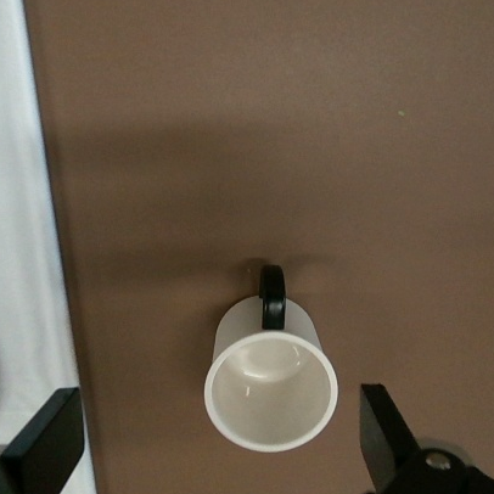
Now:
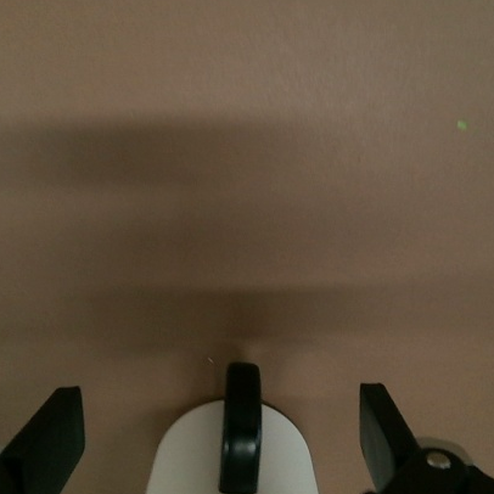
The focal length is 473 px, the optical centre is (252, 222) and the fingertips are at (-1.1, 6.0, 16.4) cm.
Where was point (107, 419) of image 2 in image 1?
[182, 312]
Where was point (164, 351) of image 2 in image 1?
[218, 265]
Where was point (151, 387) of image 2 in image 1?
[208, 291]
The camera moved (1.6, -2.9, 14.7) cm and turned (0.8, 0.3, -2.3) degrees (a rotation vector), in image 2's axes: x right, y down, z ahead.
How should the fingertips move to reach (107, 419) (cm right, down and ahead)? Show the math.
Match in image 1: (182, 312)
Lens distortion: small
Without the rotation = (182, 312) rotated by (-0.8, -0.3, 2.3) degrees = (176, 316)
Shift in y = 316 - 419 = -103 px
Pixels from centre = 316 - 222 = 94 px
Depth = (focal length * move down - pixels from centre * move ahead) / shift = (473 * (-2.9) - 94 * 14.7) / (-103) = (-1371.7 - 1381.8) / (-103) = -2753.5 / (-103) = 26.7 cm
Right of the camera = (x - centre x) * depth / focal length = (107 - 252) * 26.7 / 473 = -8.2 cm
Down from the camera = (y - centre y) * depth / focal length = (419 - 222) * 26.7 / 473 = 11.1 cm
From the fingertips = (right, down, depth) - fingertips = (-8.2, 11.1, 26.7) - (-1.1, 6.0, 16.4) = (-7.1, 5.1, 10.3) cm
Would closing now pinch that exact spot? no
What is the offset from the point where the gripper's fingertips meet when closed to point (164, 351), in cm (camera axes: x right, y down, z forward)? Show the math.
Match in image 1: (218, 265)
Lens distortion: small
Without the rotation = (218, 265) rotated by (-0.8, -0.3, 2.3) degrees = (214, 270)
Shift in y = 270 - 351 = -81 px
Pixels from centre = 270 - 222 = 48 px
Depth = (focal length * move down - pixels from centre * move ahead) / shift = (473 * (-2.9) - 48 * 14.7) / (-81) = (-1371.7 - 705.6) / (-81) = -2077.3 / (-81) = 25.6 cm
Right of the camera = (x - centre x) * depth / focal length = (164 - 252) * 25.6 / 473 = -4.8 cm
Down from the camera = (y - centre y) * depth / focal length = (351 - 222) * 25.6 / 473 = 7.0 cm
From the fingertips = (right, down, depth) - fingertips = (-4.8, 7.0, 25.6) - (-1.1, 6.0, 16.4) = (-3.7, 1.0, 9.2) cm
Would closing now pinch that exact spot? no
